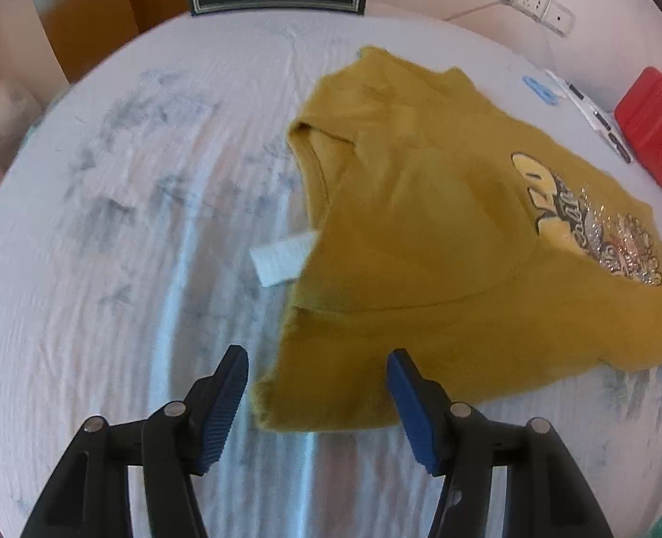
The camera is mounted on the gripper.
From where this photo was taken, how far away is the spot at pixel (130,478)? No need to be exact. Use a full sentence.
The camera sees the spot at pixel (130,478) at a depth of 97 mm.
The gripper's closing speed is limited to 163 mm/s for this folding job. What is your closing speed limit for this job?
163 mm/s
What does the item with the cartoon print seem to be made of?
Soft fabric
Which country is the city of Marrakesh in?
Marrakesh is in Morocco.
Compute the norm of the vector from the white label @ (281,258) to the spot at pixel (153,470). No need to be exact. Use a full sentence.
The direct distance between the white label @ (281,258) and the spot at pixel (153,470) works out to 119 mm.
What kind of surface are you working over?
A cloth-covered table with a curved edge
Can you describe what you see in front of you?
A mustard-yellow garment with a printed design lies on a pale, wrinkled cover with grey-blue patches. Pens and a red object are near the right side, and a white power socket or strip is visible in the background. Two black gripper fingers with dark blue pads reach in from the bottom.
